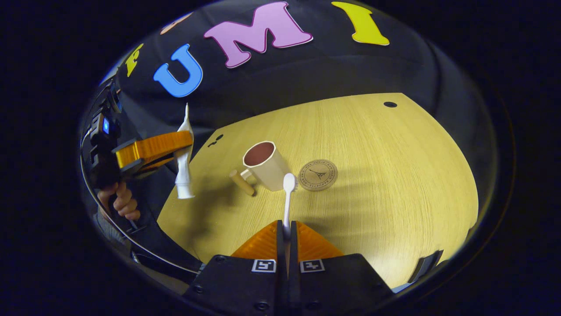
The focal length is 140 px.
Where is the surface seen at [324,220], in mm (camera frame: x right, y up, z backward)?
(73, -112, -212)

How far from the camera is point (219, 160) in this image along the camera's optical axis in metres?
0.558

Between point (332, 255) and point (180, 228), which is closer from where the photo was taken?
point (332, 255)

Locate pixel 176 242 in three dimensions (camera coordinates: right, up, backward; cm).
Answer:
(-36.1, -31.1, -30.5)

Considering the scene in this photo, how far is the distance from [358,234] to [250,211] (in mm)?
228

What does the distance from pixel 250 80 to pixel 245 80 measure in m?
0.024

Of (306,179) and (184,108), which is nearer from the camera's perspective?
(306,179)

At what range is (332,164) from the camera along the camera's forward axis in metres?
0.294

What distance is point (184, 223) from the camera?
0.358m

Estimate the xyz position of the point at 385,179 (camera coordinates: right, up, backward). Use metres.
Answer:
(0.196, -0.037, -0.210)

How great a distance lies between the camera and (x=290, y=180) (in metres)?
0.155

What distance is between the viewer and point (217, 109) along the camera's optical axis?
656 mm

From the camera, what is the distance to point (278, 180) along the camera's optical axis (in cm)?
29.0

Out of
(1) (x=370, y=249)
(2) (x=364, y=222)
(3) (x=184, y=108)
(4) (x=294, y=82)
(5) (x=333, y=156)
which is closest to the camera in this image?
(1) (x=370, y=249)

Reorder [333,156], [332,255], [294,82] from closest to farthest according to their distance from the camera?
1. [332,255]
2. [333,156]
3. [294,82]

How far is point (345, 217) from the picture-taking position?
20.1 centimetres

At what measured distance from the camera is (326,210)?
8.87 inches

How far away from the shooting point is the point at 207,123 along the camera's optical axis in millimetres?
732

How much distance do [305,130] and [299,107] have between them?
0.226 meters

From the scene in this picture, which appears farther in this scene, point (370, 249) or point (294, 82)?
point (294, 82)

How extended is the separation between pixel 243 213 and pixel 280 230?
211 millimetres

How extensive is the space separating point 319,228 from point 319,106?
52.2cm

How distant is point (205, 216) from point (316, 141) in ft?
1.331
